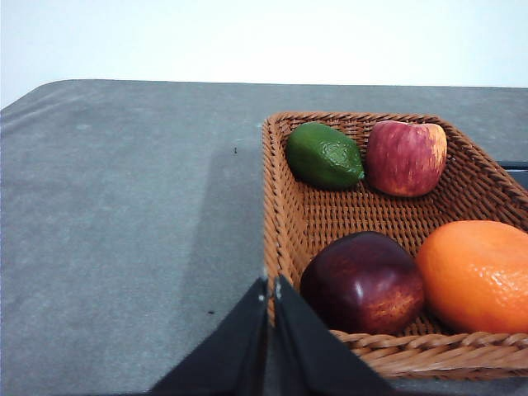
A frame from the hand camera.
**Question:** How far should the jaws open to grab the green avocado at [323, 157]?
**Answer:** About 57 millimeters.

